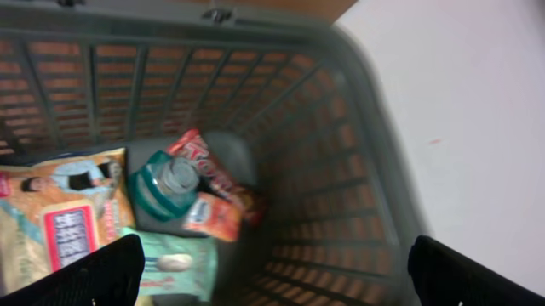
Along the tool's pointing axis, how far past the tip is the orange packet at pixel (215, 217)?
A) 0.240 metres
B) 0.165 metres
=> A) 0.240 metres
So how far away from us is the red label at pixel (69, 225) in this picture?
A) 0.068 metres
B) 0.300 metres
C) 0.143 metres
=> B) 0.300 metres
How far is the snack bag at pixel (65, 206) from the end of the gripper fingers?
A) 0.166 metres
B) 0.307 metres
C) 0.565 metres
=> B) 0.307 metres
Compute the lateral displacement of the orange packet at pixel (215, 217) from the center of the fingertips.
A) 0.084 metres to the right
B) 0.084 metres to the left
=> B) 0.084 metres to the left
The gripper must shift which way to line up with the red label at pixel (69, 225), left or right?
A) left
B) right
=> A) left
